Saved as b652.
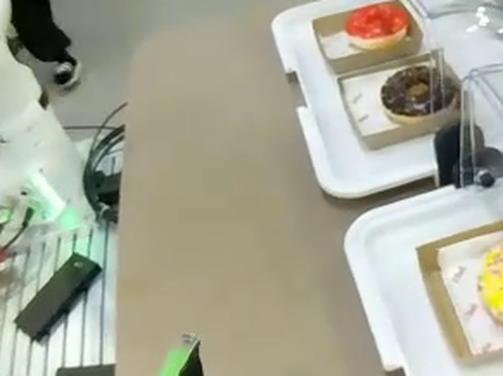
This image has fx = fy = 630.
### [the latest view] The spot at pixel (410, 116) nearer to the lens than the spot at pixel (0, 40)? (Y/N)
Y

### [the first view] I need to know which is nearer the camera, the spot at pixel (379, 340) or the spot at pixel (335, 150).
spot at pixel (379, 340)

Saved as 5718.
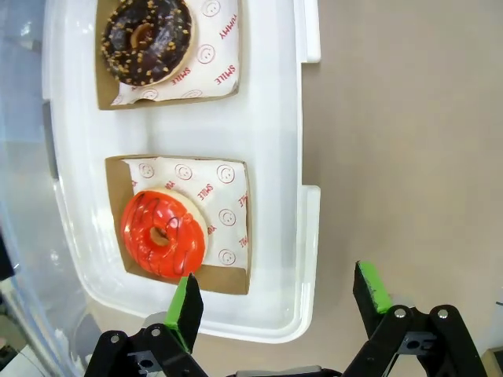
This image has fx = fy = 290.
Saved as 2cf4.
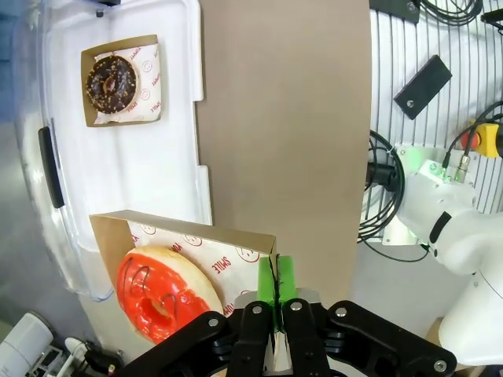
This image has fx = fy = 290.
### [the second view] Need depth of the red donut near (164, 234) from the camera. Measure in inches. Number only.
10.5

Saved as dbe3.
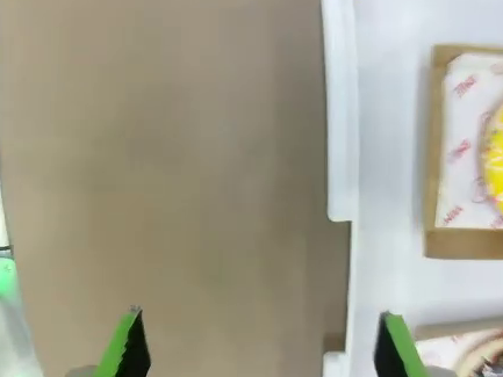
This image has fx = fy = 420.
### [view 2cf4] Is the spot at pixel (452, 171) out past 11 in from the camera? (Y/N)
Y

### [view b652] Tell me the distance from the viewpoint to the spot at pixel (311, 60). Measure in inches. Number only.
35.2

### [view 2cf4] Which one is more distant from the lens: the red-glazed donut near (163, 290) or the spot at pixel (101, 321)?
spot at pixel (101, 321)

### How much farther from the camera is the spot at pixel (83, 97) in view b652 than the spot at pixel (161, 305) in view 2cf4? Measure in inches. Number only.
103.5

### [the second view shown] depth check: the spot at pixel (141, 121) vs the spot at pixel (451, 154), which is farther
spot at pixel (141, 121)

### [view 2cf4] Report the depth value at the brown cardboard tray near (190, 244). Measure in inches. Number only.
6.3

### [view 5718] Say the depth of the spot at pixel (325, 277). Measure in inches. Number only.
10.8

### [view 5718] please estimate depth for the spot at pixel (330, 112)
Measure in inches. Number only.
9.0

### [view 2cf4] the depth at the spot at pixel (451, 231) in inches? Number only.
14.6

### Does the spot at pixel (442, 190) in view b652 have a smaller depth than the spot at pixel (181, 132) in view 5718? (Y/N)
N

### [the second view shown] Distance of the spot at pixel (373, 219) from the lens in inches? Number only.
9.7

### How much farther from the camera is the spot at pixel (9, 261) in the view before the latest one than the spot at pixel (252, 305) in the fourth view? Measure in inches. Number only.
61.4

